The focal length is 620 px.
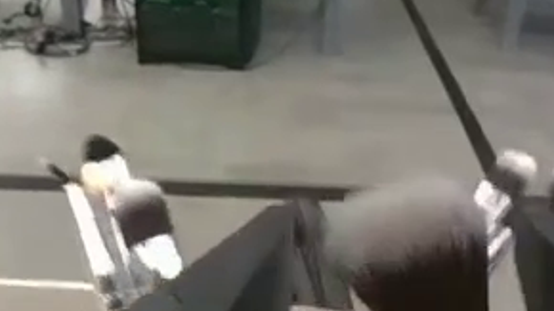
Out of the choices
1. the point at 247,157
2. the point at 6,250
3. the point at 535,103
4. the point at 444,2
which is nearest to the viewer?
the point at 6,250

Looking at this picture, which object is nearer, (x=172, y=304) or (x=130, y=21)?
(x=172, y=304)

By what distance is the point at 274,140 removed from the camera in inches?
82.13

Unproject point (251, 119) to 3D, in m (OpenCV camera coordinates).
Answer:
(-0.084, -0.130, 2.201)

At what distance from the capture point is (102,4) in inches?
120.78

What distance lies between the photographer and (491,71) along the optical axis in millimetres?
2666

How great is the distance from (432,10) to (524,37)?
0.552 m

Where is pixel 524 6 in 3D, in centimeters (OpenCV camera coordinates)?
(121.9, -73.4, 290.4)

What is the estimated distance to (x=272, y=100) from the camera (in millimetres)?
2341

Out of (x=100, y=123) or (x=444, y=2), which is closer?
(x=100, y=123)

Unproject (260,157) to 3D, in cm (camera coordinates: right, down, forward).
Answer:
(-4.6, 0.4, 198.7)

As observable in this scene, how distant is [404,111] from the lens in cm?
230.0

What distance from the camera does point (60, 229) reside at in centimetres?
165.6

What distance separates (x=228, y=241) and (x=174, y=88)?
7.693ft

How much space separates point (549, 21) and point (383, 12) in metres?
0.916

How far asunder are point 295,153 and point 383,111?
463mm

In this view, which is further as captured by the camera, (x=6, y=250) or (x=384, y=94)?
(x=384, y=94)

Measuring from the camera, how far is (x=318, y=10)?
3252mm

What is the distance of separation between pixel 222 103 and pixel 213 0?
46.6cm

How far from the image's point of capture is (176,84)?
2.426 meters

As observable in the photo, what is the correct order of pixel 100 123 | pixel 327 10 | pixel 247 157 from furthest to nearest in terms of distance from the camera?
pixel 327 10 → pixel 100 123 → pixel 247 157

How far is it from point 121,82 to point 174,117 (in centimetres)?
35.9

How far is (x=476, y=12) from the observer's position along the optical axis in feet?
11.132
